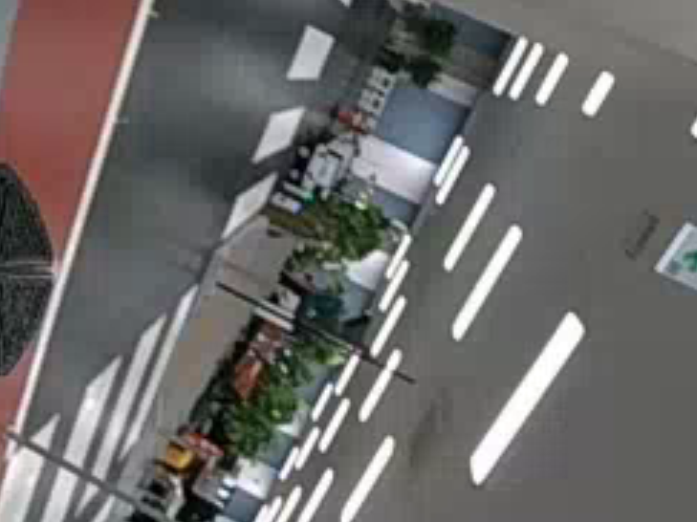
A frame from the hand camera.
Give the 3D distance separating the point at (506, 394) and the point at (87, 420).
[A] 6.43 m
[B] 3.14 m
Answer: B
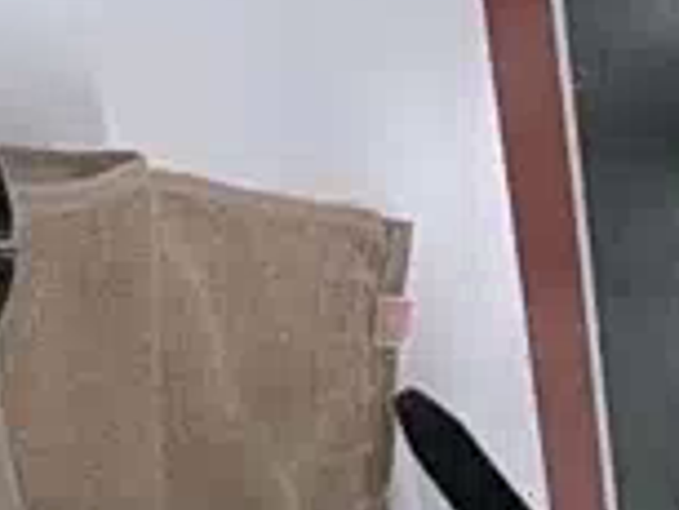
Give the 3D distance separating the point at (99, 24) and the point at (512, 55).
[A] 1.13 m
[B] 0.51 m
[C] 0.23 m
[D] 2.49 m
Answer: D
